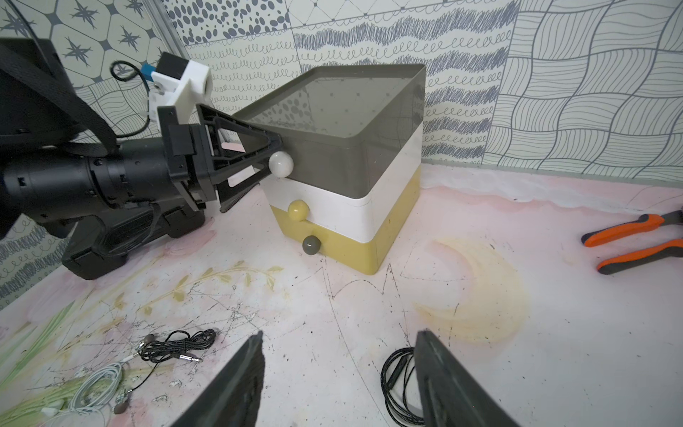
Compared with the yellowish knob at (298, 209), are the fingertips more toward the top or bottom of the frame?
bottom
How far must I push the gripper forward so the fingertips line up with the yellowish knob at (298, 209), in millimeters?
231 mm
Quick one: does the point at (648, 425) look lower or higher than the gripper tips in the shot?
lower
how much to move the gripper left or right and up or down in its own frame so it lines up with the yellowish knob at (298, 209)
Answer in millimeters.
left by 57 mm, down by 60 mm
